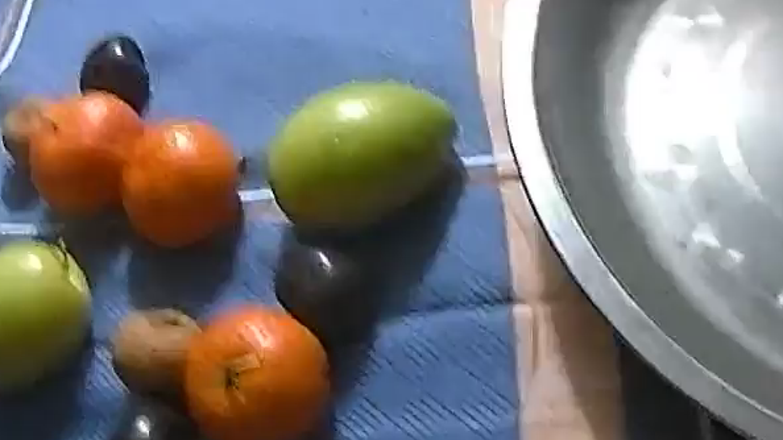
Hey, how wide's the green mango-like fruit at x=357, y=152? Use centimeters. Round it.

5 centimeters.

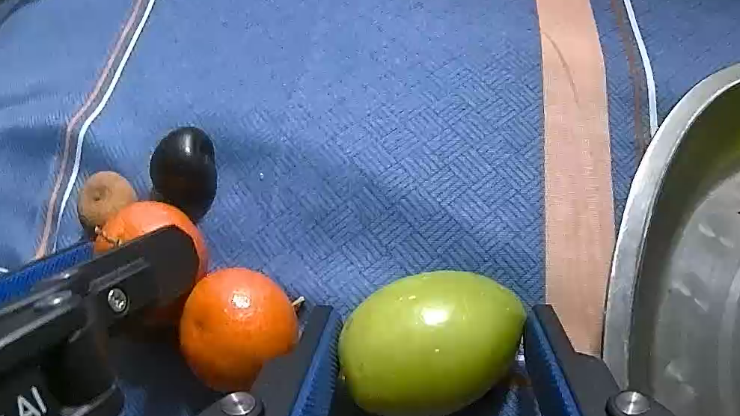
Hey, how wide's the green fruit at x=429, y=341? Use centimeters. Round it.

5 centimeters.

